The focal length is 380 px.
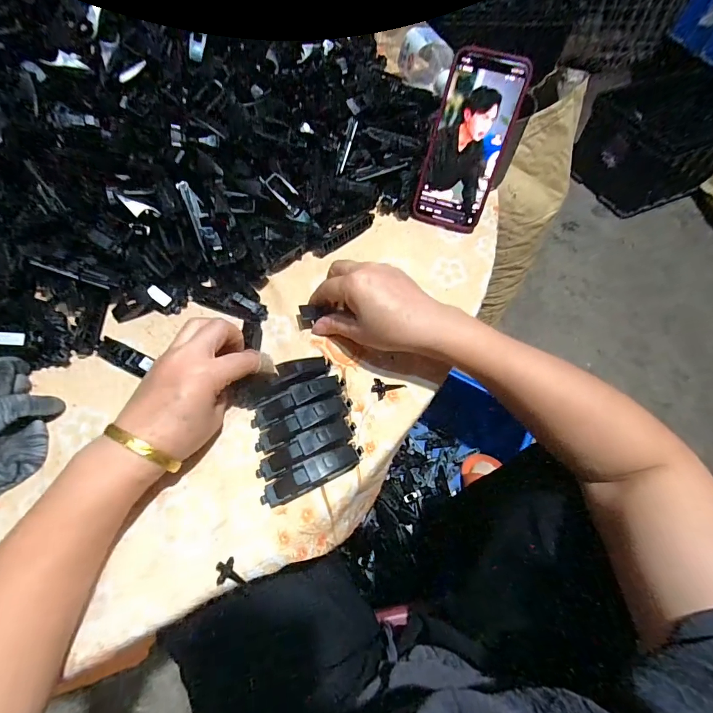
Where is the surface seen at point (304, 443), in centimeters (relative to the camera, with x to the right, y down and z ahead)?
(-4.0, 6.6, 29.2)

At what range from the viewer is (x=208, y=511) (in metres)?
0.286

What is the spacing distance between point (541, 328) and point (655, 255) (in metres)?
0.461

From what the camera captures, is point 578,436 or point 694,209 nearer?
point 578,436

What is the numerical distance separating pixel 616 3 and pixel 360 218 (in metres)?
1.884

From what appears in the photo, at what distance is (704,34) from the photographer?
3.963ft

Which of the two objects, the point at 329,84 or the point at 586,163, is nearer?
the point at 329,84

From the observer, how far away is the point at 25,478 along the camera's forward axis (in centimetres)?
28.7

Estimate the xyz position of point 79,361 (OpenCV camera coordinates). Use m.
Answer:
(-0.246, 0.004, 0.341)

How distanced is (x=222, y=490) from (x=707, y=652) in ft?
0.992

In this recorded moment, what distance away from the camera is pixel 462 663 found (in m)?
0.376

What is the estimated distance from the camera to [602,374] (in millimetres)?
1225

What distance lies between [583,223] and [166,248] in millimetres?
1464

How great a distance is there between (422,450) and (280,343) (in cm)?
79.7

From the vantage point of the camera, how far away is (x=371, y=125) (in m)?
0.425

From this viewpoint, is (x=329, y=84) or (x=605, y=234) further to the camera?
(x=605, y=234)

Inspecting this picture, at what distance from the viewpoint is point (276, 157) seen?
0.399 m

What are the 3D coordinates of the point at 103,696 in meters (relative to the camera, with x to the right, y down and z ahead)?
(-0.531, 0.713, 0.807)

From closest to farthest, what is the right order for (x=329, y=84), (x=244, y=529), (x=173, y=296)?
(x=244, y=529) → (x=173, y=296) → (x=329, y=84)

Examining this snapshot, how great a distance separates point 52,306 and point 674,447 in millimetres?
535

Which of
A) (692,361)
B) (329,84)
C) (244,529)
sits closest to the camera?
(244,529)

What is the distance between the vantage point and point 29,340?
0.316 metres

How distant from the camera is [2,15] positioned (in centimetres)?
32.9
